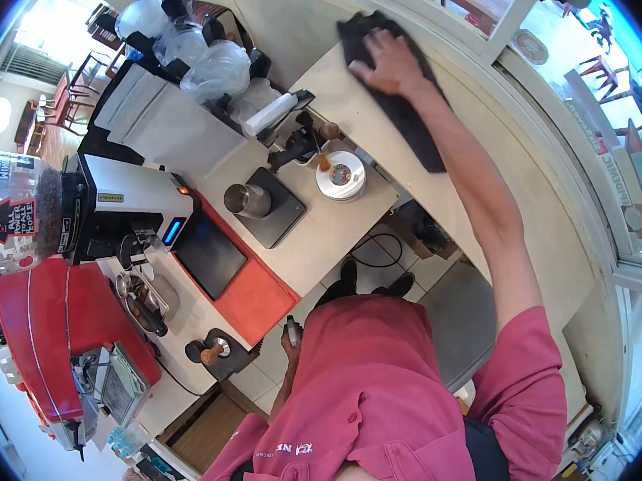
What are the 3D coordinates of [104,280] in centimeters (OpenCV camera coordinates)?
(-78.3, 13.9, 63.4)

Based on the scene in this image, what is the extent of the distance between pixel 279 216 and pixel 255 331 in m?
0.296

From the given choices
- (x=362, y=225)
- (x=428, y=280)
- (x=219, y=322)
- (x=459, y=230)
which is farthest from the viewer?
(x=428, y=280)

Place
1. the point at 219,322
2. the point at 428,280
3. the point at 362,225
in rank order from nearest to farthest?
the point at 362,225 < the point at 219,322 < the point at 428,280

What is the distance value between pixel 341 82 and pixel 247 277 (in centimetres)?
47.0

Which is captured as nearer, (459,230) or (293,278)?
(459,230)

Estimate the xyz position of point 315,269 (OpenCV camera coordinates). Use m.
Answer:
(-0.011, 0.063, 0.547)

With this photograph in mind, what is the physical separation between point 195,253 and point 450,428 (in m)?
0.630

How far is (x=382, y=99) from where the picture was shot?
0.362 m

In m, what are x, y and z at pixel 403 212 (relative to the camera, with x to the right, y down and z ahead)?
(0.389, -0.133, 1.132)

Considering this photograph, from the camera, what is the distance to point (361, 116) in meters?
0.395

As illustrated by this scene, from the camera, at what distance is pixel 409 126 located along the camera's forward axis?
0.359 m

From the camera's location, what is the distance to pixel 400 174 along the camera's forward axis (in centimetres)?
39.6

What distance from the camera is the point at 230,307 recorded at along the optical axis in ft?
1.919

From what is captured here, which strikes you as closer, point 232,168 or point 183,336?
point 232,168

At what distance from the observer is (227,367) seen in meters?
0.612

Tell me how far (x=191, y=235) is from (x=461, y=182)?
1.966ft

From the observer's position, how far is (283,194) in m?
0.539

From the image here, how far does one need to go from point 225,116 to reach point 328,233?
328 millimetres

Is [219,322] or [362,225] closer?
[362,225]

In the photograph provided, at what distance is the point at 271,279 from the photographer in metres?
0.557

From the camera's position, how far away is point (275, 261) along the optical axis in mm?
557

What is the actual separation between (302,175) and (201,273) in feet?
1.158
